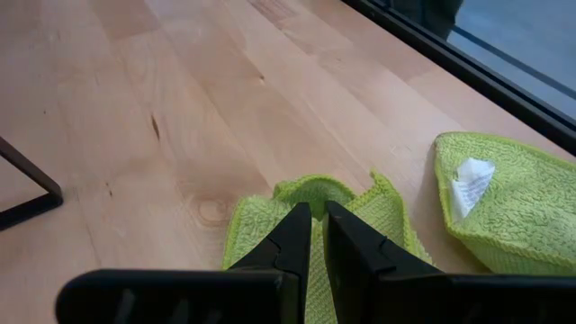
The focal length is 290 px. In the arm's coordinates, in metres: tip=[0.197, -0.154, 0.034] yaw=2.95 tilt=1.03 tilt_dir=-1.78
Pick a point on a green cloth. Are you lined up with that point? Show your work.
Green cloth: pixel (517, 229)
Spot straight below the gripper: (308, 263)
Offset right in the picture ≈ 0.098 m
Offset up in the picture ≈ 0.007 m
Picture right, in the arm's axes = (cos(yaw), sin(yaw)) = (cos(2.95), sin(2.95)) = (-0.982, 0.190)
Picture up, in the arm's axes = (-sin(yaw), cos(yaw)) = (-0.190, -0.982)
Move = offset right × picture right + offset up × picture up = 0.098 × (-0.982, 0.190) + 0.007 × (-0.190, -0.982) = (-0.098, 0.012) m
New position = tip + move = (0.197, -0.154) + (-0.098, 0.012) = (0.099, -0.142) m
Length of the move = √((-0.098)² + 0.012²) = 0.099 m
Lined up (within 0.02 m)? 0.099 ≥ 0.02, so no
